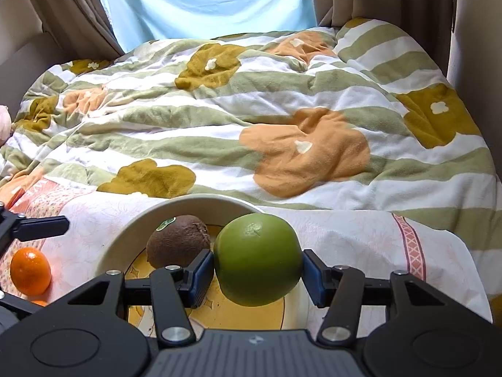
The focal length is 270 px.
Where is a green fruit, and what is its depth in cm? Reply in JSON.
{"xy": [258, 252], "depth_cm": 12.1}
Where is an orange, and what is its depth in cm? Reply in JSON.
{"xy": [29, 266], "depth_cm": 23.0}
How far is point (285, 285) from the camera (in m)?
0.124
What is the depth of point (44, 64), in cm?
109.5
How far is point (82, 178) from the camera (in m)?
0.689
